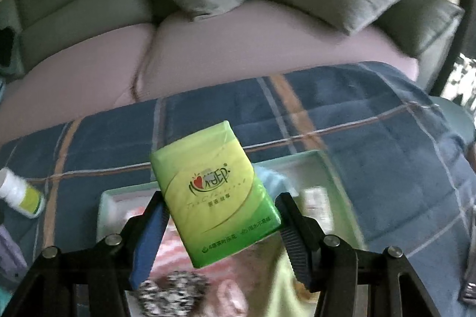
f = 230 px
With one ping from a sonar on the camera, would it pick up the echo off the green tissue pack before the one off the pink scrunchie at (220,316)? Yes.
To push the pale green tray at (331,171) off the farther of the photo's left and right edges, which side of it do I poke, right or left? Right.
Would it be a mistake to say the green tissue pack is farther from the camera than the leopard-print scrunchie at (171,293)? Yes.
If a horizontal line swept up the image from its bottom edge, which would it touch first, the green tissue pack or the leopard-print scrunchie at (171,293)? The leopard-print scrunchie.
